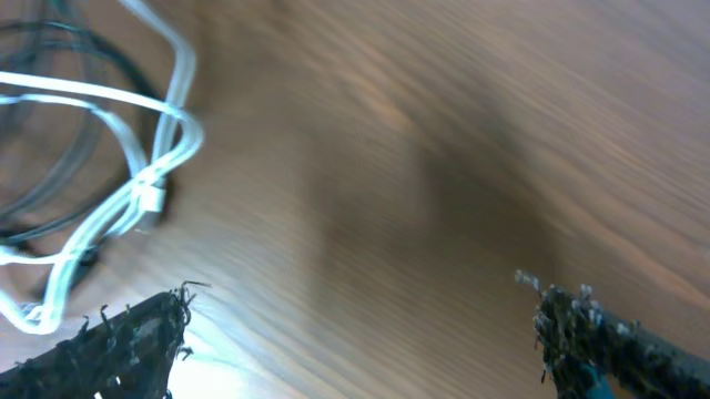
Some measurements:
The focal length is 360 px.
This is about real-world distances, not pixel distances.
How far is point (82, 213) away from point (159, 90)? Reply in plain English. The direct distance between point (82, 213) and point (159, 90) works out to 0.089 metres.
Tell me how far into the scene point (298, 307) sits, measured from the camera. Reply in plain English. From the viewpoint of this photo, point (298, 307) is 0.218 metres away.
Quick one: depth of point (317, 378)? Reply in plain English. The camera is separated from point (317, 378) by 0.211 metres.
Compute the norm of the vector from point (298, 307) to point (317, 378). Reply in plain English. The segment joining point (298, 307) and point (317, 378) has a length of 0.042 metres.
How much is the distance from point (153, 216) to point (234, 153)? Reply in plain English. A straight line from point (153, 216) to point (234, 153) would be 0.062 metres long.
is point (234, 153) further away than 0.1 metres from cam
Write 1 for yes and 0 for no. 1
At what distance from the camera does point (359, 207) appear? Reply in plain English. Judging by eye, point (359, 207) is 0.238 metres from the camera.
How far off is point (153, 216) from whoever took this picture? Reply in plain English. Along the camera's viewing axis, point (153, 216) is 0.216 metres out.
